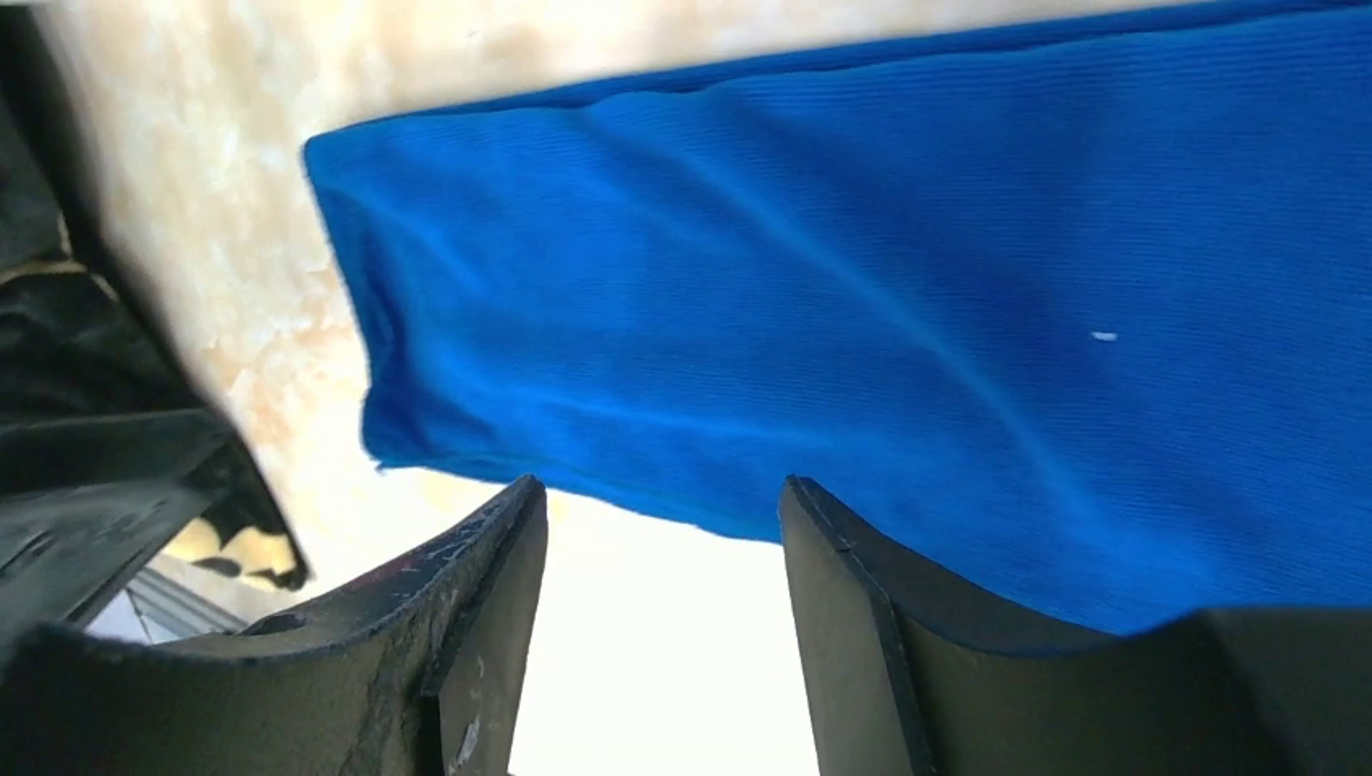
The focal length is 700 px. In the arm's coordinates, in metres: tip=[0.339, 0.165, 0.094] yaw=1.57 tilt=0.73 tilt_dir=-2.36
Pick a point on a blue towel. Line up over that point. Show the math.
Blue towel: at (950, 274)
Spot straight below the gripper: (809, 379)
Gap right in the picture ≈ 0.037 m
Gap up in the picture ≈ 0.037 m
Picture right, in the arm's axes = (cos(yaw), sin(yaw)) = (cos(1.57), sin(1.57)) = (0.001, 1.000)
Picture up, in the arm's axes = (-sin(yaw), cos(yaw)) = (-1.000, 0.001)
Move = gap right × picture right + gap up × picture up = 0.037 × (0.001, 1.000) + 0.037 × (-1.000, 0.001) = (-0.037, 0.037) m
Goal = tip + move = (0.339, 0.165) + (-0.037, 0.037) = (0.302, 0.202) m
Distance to move = √((-0.037)² + 0.037²) = 0.052 m
Already lined up (within 0.02 m)? 0.052 ≥ 0.02, so no
